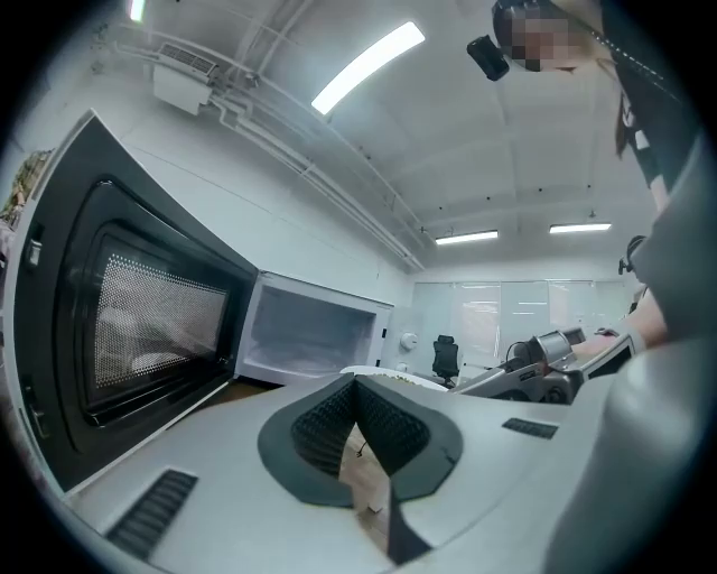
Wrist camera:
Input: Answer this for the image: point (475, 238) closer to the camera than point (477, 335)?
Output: yes
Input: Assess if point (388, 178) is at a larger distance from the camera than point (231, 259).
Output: yes
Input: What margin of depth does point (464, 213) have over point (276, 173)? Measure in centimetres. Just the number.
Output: 99
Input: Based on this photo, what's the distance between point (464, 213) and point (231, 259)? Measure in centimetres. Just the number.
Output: 407
